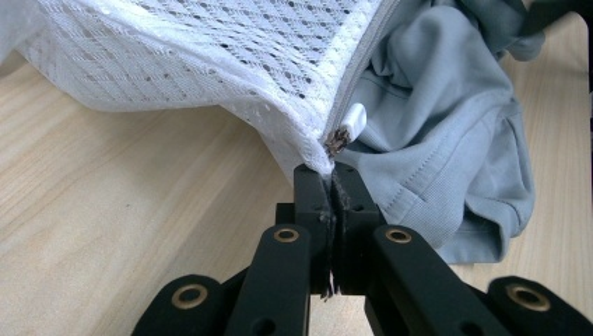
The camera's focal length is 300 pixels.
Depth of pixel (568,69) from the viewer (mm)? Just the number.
267
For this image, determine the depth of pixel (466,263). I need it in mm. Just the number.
161
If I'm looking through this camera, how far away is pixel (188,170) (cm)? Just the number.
14.6
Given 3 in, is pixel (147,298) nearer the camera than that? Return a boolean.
False
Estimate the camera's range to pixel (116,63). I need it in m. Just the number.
0.098
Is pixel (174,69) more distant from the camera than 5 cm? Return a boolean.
True
